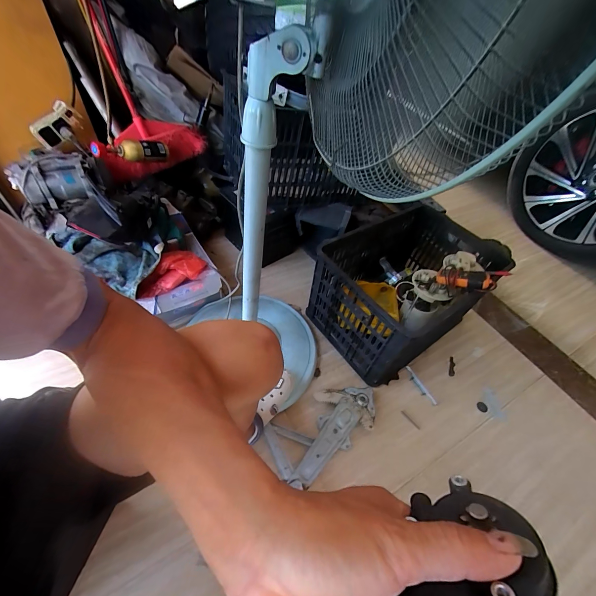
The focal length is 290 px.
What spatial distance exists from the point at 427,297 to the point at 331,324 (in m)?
0.27

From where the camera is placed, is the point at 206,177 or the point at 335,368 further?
the point at 206,177

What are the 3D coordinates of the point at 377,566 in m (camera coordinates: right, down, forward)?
(0.037, 0.125, 0.134)

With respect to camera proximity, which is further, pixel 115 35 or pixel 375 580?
pixel 115 35

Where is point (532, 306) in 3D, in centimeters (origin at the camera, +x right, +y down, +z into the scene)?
(85.8, 3.0, 105.1)

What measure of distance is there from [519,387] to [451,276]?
0.42m

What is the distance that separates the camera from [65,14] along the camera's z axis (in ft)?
2.51

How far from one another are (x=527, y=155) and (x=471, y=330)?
921 millimetres

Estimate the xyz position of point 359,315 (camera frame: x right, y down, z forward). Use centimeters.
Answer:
(14.9, 4.2, 70.4)

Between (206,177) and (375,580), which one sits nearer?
(375,580)

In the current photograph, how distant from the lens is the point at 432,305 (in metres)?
0.81

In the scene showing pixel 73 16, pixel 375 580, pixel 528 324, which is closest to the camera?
pixel 375 580

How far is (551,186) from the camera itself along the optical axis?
125.3 cm

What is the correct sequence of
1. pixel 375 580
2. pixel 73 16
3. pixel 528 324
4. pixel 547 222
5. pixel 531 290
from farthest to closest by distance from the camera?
pixel 547 222 → pixel 531 290 → pixel 528 324 → pixel 73 16 → pixel 375 580

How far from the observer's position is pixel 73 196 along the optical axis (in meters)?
0.79

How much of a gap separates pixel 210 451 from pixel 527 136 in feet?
0.97

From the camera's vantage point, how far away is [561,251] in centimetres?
126.4

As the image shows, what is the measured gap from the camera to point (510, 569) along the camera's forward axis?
0.451 ft

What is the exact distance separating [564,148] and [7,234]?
1761 mm

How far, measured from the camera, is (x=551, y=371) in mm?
893

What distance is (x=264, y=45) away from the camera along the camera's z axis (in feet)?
0.95

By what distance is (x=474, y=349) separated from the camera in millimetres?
910

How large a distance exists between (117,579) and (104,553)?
0.05 m
